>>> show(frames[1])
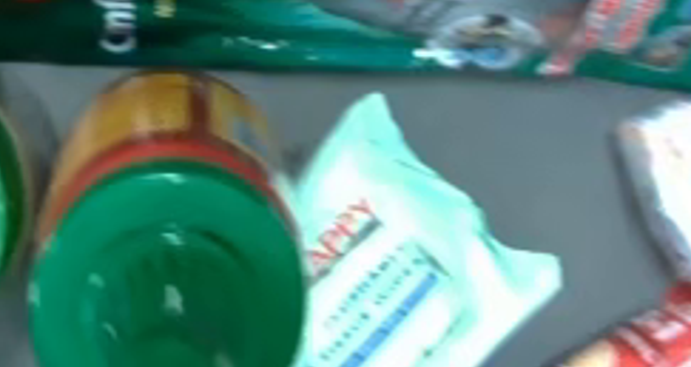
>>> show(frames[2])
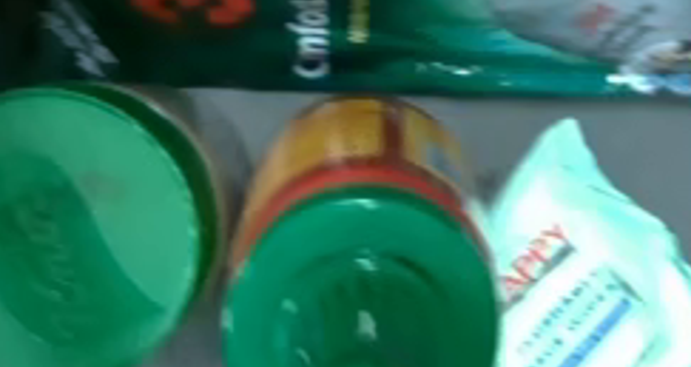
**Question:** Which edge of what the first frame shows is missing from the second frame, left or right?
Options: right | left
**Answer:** right

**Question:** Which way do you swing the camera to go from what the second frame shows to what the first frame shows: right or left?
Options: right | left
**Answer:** right

